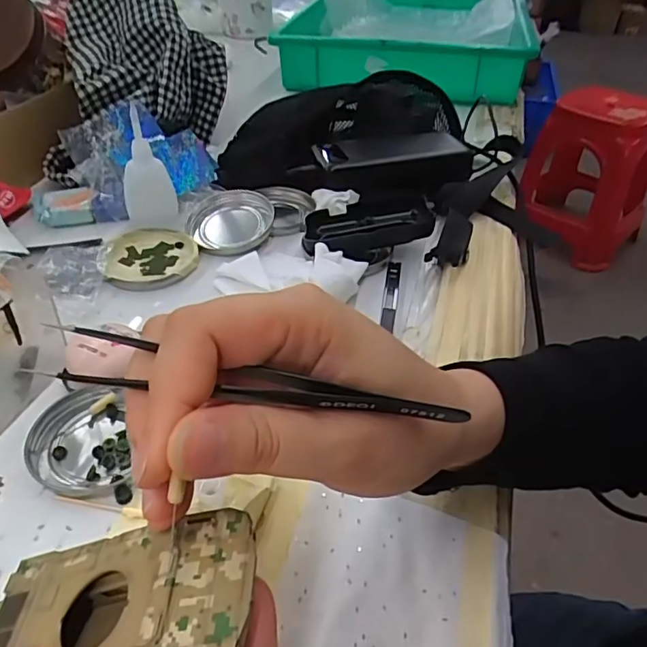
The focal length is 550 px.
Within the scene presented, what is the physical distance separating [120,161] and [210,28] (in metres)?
0.73

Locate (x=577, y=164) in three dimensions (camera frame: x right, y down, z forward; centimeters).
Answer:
(95.2, -59.7, 205.9)

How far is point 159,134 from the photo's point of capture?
0.52 m

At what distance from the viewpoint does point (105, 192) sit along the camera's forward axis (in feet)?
1.71

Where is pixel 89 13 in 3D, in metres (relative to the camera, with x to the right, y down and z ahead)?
(-0.257, -0.341, 0.603)

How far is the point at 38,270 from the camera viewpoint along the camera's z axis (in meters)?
0.44

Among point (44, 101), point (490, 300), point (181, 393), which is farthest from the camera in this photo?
point (44, 101)

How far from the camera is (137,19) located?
57.4 cm

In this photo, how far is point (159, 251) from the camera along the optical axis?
0.48 metres

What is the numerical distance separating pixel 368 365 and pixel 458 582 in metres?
0.15

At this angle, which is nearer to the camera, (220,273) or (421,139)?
(220,273)

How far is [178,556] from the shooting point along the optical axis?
16.4 cm

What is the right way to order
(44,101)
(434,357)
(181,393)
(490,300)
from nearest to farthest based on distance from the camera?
(181,393) < (434,357) < (490,300) < (44,101)

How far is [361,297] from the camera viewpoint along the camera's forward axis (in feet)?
1.47

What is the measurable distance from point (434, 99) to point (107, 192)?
1.222ft

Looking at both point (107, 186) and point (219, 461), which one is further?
point (107, 186)

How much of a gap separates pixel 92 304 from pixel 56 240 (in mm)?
106

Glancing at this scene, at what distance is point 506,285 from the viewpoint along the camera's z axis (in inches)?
17.75

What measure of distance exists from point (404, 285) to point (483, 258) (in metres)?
0.07

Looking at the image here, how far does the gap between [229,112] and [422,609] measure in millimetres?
860

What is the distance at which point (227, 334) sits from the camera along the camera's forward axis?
153 millimetres

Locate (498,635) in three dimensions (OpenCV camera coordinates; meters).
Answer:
(0.080, 0.142, 0.250)

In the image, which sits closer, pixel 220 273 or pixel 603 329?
pixel 220 273
